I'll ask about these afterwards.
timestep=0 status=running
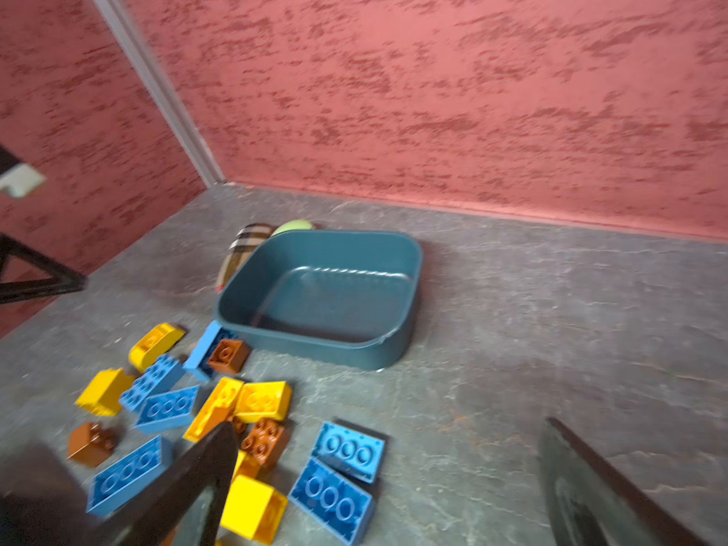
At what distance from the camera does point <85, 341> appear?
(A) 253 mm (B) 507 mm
B
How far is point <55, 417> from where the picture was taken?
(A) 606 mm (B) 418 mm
B
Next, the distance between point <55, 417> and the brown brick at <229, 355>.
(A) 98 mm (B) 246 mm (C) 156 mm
B
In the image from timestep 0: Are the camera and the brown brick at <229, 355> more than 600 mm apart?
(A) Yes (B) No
B
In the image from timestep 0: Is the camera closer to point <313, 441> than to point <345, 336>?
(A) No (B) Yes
B
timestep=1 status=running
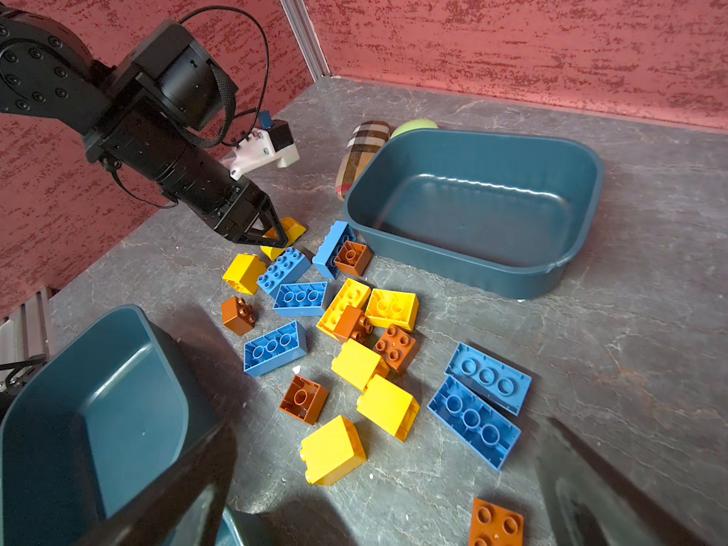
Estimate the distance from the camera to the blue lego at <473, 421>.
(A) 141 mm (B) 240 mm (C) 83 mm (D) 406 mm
B
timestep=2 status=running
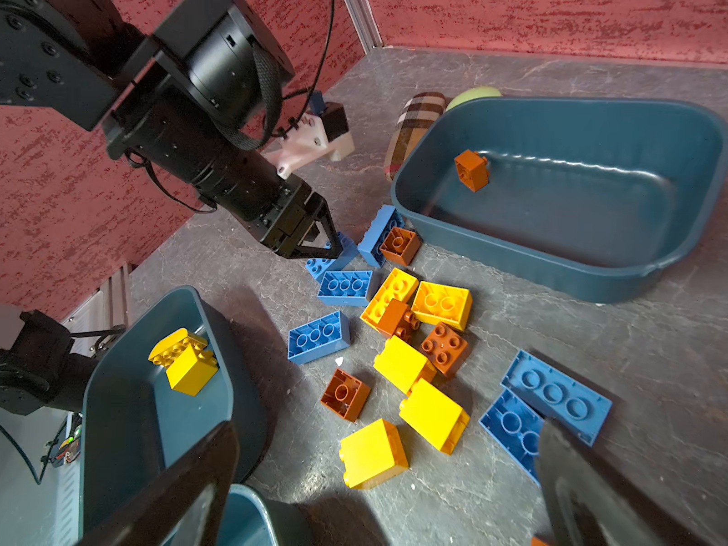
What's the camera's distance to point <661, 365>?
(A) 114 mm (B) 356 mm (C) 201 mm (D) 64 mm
C
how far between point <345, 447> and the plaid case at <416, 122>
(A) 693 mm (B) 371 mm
B
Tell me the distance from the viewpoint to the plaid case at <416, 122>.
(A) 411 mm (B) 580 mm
A
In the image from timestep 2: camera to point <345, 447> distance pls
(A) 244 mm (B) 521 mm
A
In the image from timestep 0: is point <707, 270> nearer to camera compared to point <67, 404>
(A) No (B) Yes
B
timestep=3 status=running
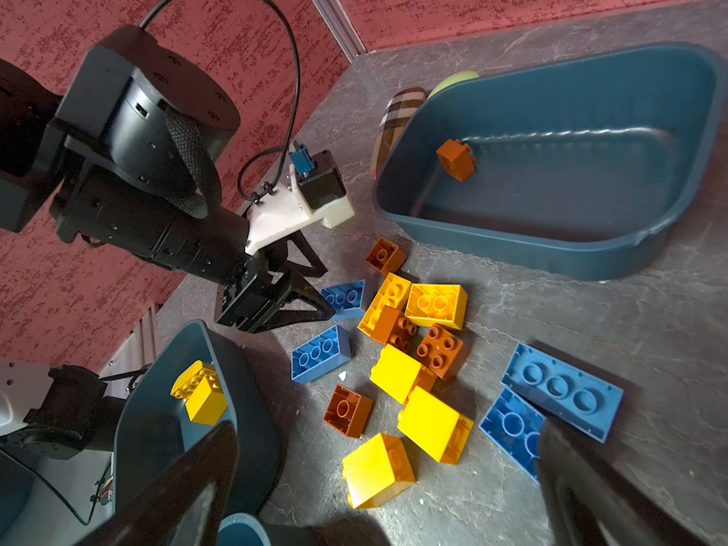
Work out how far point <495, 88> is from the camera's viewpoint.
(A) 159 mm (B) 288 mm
B
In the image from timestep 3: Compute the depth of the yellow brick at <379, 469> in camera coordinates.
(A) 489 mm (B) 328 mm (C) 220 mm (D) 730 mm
C
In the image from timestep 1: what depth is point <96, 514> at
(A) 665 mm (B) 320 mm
B
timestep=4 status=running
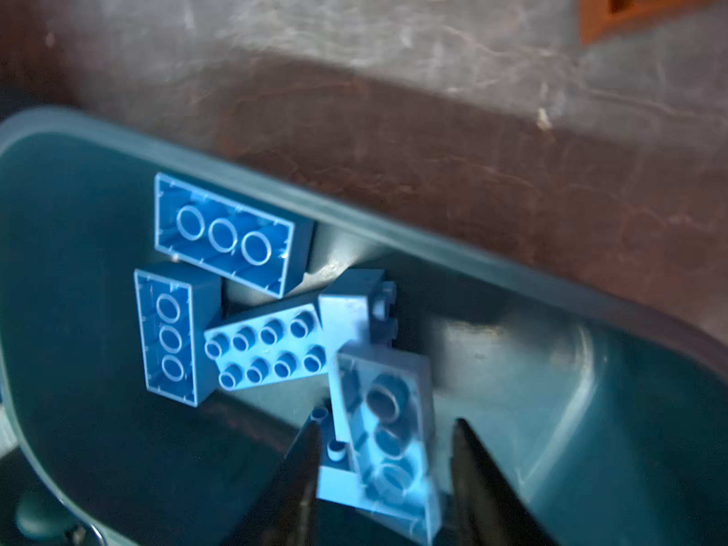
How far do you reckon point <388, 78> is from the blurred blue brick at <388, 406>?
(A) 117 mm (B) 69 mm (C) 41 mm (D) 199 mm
A
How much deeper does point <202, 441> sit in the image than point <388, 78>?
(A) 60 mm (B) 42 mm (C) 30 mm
A
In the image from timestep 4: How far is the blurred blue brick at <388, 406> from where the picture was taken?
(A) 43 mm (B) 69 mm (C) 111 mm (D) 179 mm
C
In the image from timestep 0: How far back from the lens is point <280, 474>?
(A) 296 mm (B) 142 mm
A
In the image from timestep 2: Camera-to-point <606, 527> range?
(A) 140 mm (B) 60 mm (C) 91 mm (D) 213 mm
B
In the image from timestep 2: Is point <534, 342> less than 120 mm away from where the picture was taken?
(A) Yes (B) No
B
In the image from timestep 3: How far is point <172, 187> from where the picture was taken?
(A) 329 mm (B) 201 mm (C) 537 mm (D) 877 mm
B
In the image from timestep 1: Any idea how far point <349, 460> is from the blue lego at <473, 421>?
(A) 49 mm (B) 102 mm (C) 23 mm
B
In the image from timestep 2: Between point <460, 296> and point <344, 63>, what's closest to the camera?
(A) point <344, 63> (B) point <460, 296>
B
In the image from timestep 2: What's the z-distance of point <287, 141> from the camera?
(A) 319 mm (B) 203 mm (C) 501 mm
A
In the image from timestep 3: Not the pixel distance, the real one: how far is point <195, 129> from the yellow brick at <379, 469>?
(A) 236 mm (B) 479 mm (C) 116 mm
A
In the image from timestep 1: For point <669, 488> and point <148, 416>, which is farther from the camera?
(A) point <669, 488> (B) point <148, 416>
B
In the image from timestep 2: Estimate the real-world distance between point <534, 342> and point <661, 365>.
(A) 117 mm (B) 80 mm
B
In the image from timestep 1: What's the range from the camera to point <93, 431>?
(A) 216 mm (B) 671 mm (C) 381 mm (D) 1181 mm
C
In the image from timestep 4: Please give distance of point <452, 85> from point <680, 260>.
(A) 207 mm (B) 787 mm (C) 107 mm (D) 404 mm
C
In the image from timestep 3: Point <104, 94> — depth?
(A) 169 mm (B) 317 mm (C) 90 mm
A
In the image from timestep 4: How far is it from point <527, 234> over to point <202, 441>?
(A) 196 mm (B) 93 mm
A
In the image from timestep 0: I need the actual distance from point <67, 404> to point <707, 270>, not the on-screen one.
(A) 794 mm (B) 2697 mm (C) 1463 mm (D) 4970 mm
A
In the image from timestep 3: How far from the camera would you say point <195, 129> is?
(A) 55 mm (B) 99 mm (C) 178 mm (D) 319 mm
C
